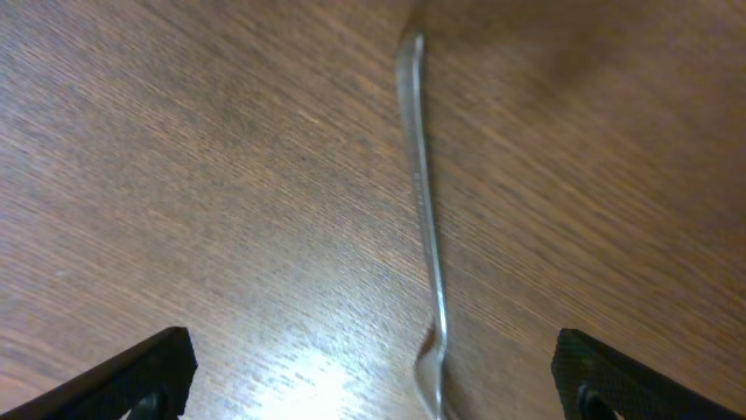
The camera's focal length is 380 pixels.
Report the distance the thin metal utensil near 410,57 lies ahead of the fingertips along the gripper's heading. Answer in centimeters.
6.9 centimeters
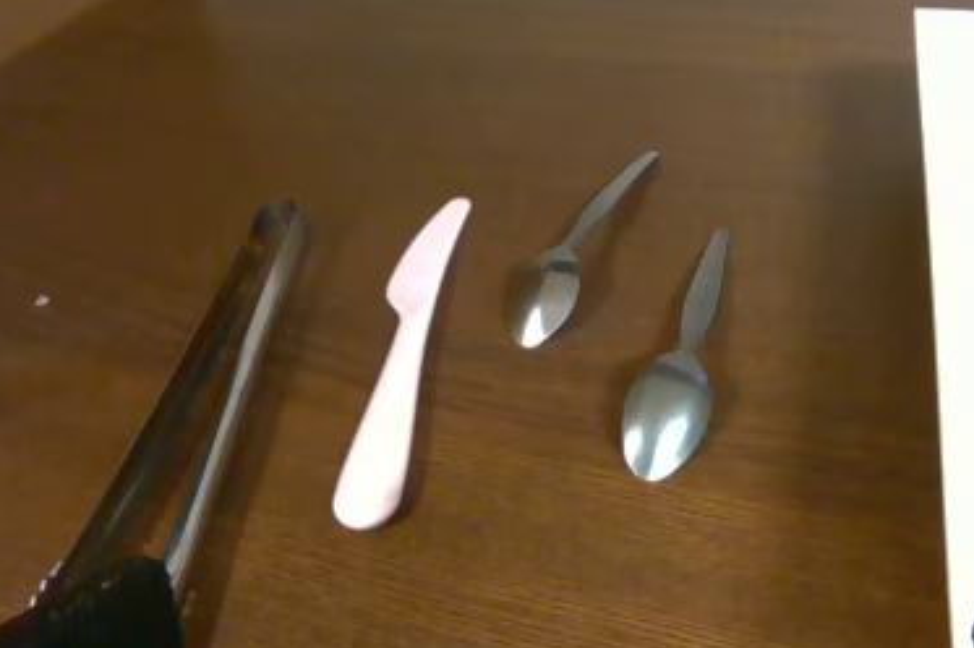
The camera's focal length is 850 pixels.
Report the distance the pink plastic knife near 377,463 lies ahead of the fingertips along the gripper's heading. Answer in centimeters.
15.4 centimeters
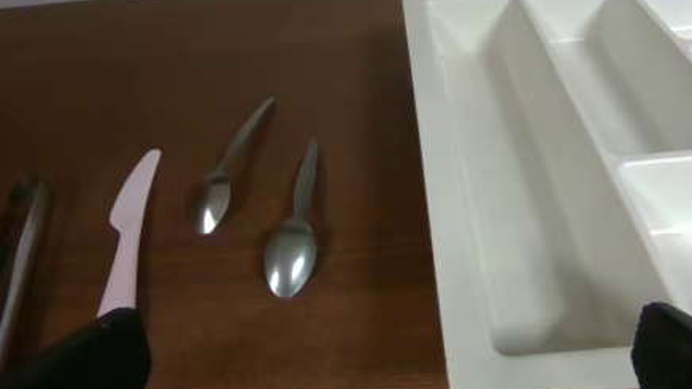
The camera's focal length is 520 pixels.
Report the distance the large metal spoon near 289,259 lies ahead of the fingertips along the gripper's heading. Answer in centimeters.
15.0 centimeters
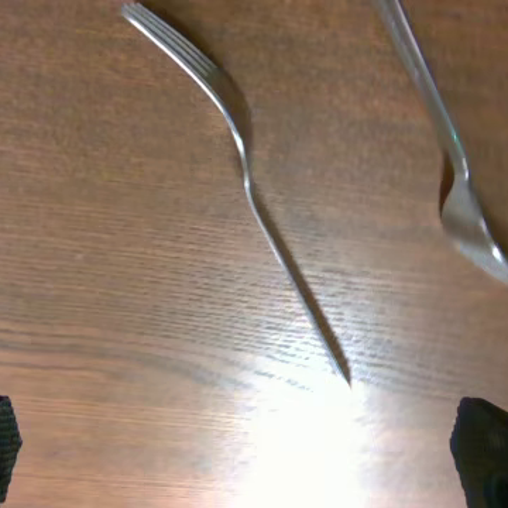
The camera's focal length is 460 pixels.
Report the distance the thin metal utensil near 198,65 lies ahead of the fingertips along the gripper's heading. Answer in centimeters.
10.4 centimeters
